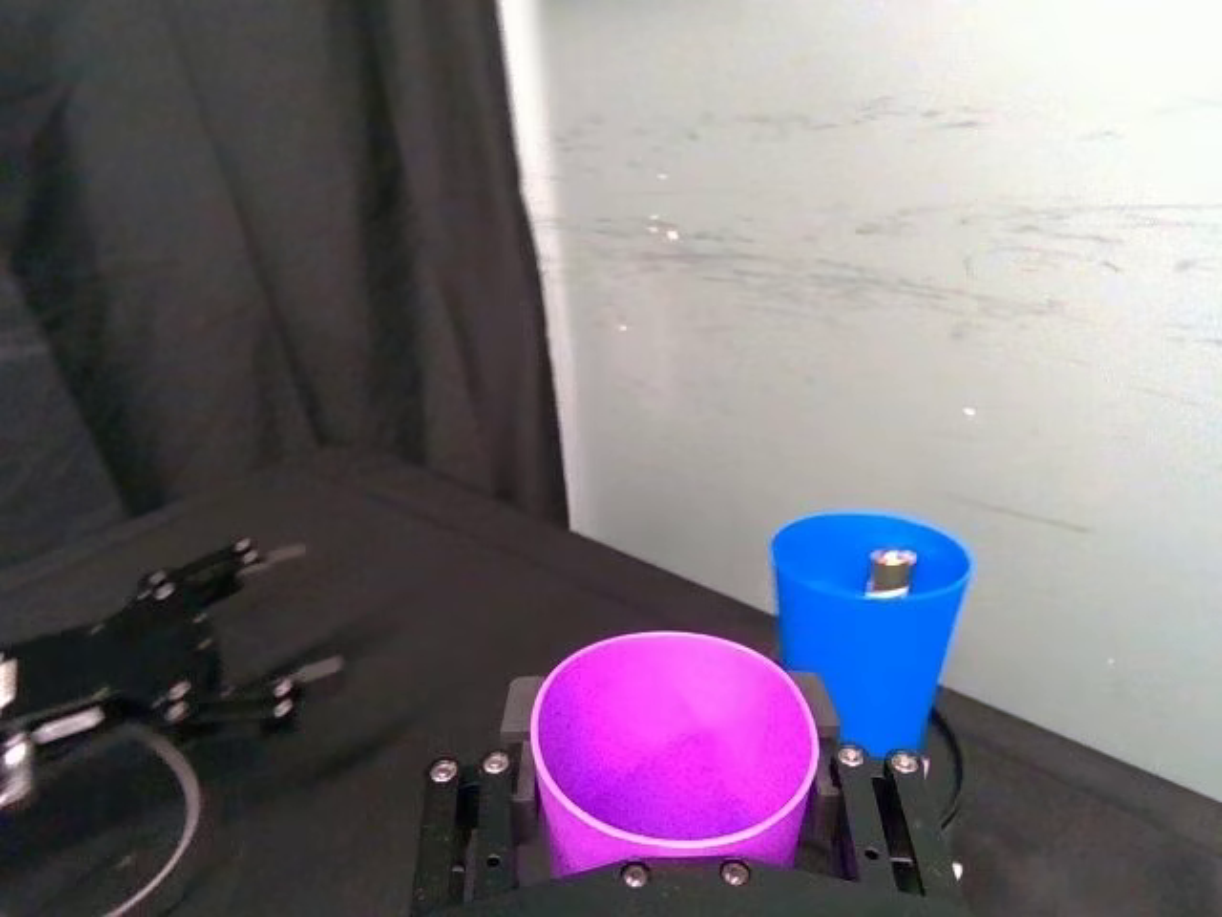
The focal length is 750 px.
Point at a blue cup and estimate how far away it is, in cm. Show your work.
Location: (875, 650)
Opposite edges: (780, 606), (946, 652)
Span in the image = √((946 − 780)² + (652 − 606)²) = 172 px
Physical span ≈ 5.2 cm
Depth = focal length × physical span ÷ span in the image = 750 × 5.2 ÷ 172 = 22.7 cm
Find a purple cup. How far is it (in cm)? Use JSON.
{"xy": [676, 740], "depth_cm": 16.6}
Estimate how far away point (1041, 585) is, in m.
0.679
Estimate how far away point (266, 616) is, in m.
0.565
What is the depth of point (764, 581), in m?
0.916
